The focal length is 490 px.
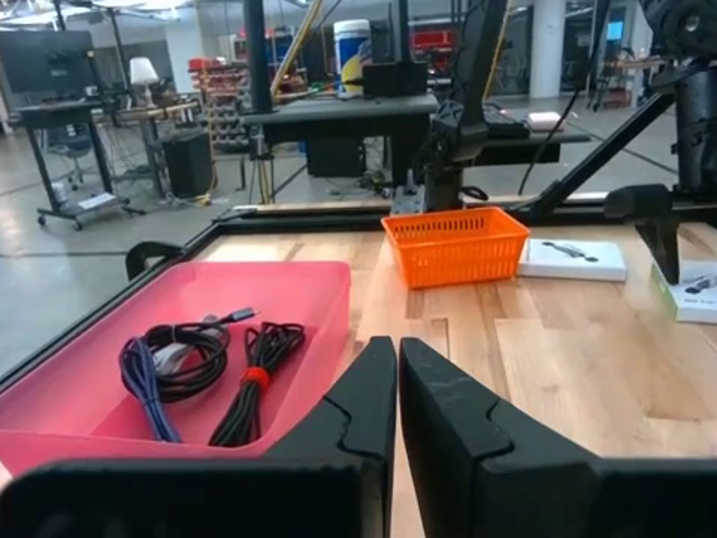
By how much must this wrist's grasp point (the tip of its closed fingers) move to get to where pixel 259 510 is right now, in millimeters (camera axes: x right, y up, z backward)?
(-16, 2, 75)

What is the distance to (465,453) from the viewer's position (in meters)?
0.062

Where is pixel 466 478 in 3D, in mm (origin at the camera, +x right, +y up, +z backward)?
(14, -27, -62)

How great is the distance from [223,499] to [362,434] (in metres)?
0.031

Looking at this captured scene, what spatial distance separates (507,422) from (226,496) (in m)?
0.044

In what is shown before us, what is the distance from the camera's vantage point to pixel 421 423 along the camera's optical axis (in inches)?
3.22

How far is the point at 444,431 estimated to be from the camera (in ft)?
0.229

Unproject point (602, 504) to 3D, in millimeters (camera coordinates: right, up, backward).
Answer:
(18, -17, -36)

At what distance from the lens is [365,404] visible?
72mm

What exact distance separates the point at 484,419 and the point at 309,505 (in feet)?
0.129

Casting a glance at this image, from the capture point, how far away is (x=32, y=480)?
0.034 meters

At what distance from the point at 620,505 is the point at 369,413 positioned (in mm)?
38

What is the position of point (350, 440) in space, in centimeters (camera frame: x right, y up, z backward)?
(-0.1, -2.2, -6.1)

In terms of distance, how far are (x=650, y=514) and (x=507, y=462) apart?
0.021 meters

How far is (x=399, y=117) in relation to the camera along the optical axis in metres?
0.753

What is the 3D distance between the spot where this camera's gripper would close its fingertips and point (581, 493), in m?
0.073

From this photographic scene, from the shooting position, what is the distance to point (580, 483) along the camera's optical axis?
0.037m

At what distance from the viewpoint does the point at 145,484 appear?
0.113 feet

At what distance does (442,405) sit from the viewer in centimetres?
7.3
